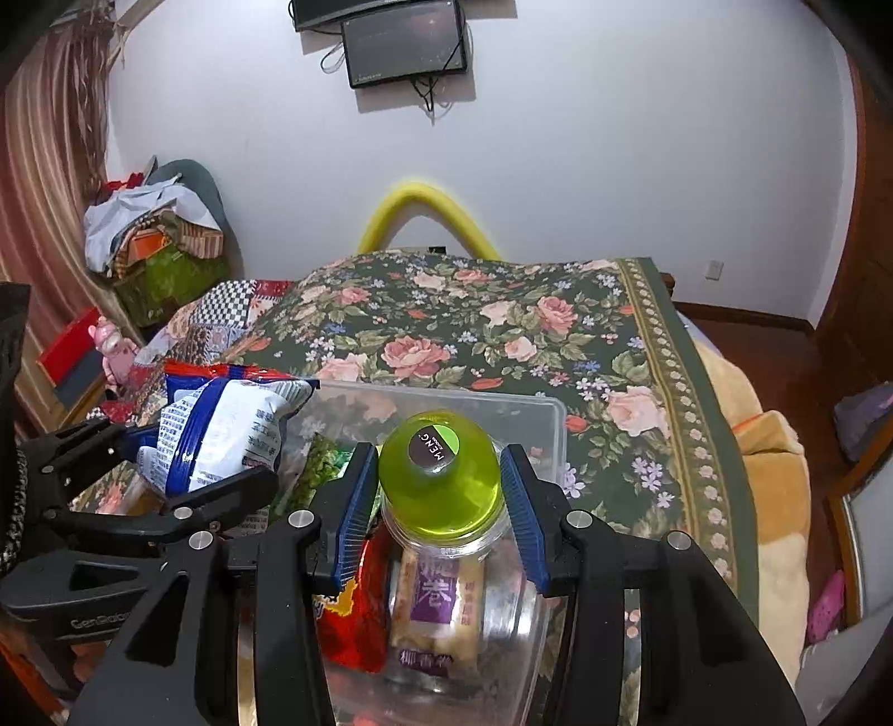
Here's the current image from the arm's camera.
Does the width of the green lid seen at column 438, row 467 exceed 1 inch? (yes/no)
yes
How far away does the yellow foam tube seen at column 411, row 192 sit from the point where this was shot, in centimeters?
approximately 113.1 centimeters
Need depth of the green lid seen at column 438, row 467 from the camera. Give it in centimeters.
approximately 10.3 centimeters
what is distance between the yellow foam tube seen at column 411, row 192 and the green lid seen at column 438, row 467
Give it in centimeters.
approximately 123.2 centimeters
